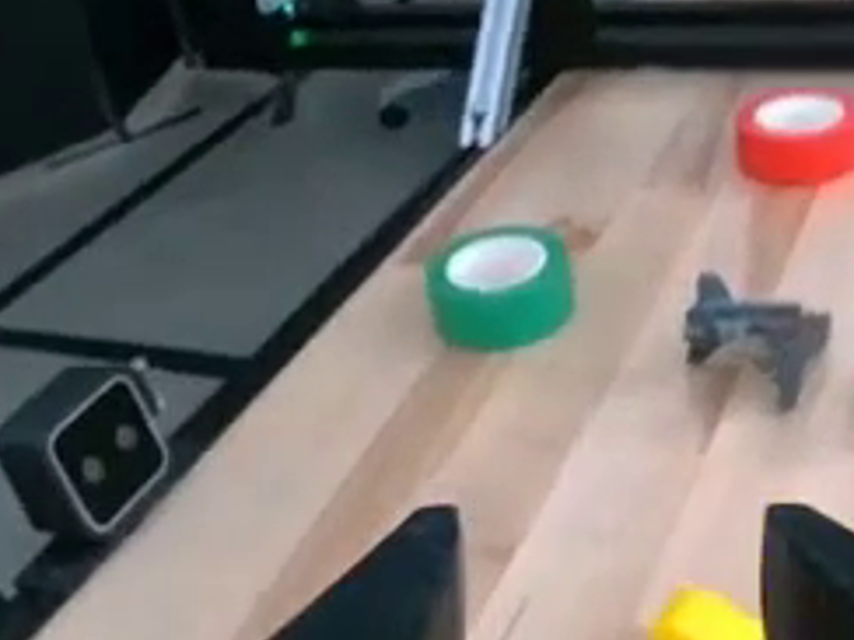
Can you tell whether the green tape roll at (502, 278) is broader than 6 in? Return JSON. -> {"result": false}
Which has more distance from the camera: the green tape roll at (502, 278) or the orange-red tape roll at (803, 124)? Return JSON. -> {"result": "orange-red tape roll"}
